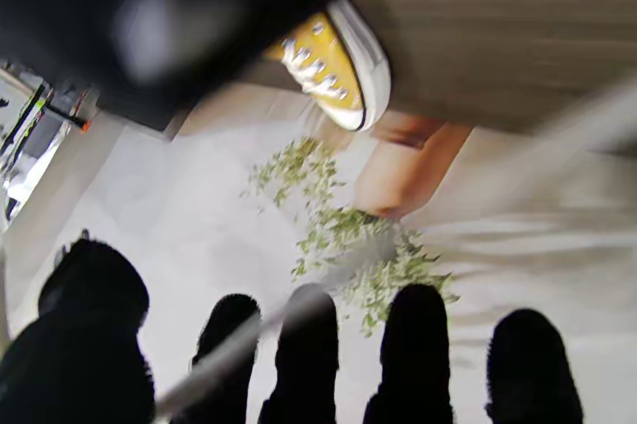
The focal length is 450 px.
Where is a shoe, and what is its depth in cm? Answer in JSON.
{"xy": [331, 53], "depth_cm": 35.7}
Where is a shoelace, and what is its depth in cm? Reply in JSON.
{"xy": [298, 70], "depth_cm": 37.4}
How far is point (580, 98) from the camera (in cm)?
30.6
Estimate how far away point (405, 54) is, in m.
0.38
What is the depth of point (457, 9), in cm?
29.9
